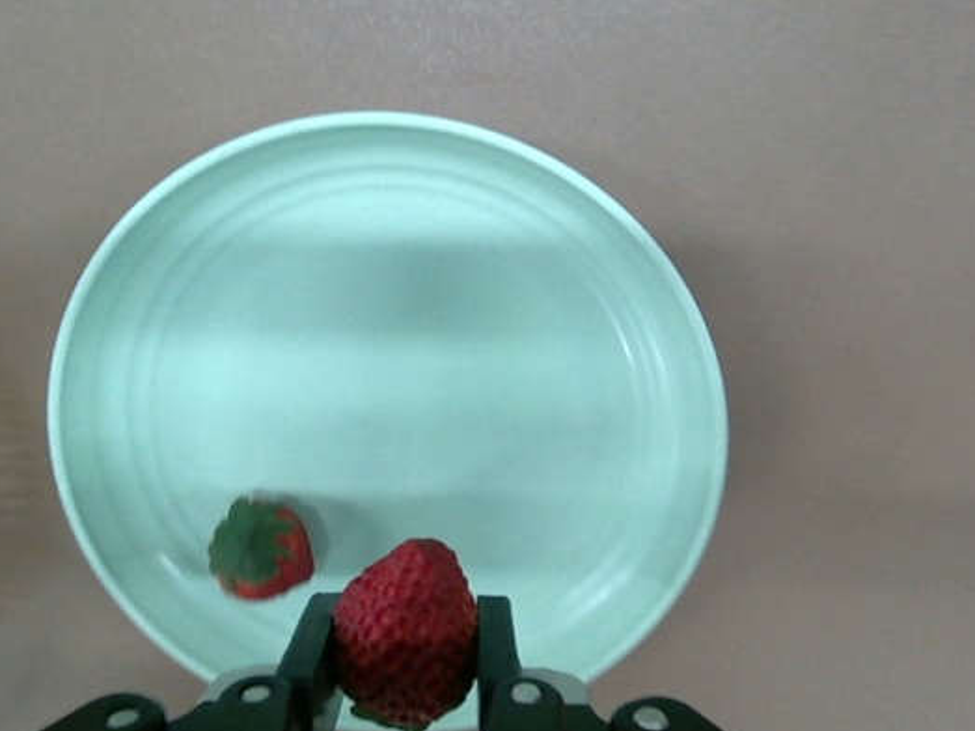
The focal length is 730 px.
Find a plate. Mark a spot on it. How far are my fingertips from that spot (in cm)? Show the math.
Where the fingertips would meet: at (407, 637), depth ≈ 16.4 cm
Plate: at (392, 243), depth ≈ 21.1 cm
Forward = object depth - fingertip depth = 21.1 - 16.4 = 4.7 cm
Right of the fingertips ≈ -0.7 cm
Down from the fingertips ≈ -9.7 cm
Total distance = √(forward² + right² + down²) = √(4.7² + (-0.7)² + (-9.7)²) = 10.8 cm
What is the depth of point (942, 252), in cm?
21.4
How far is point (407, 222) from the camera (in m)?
0.208
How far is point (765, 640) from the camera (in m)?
0.258
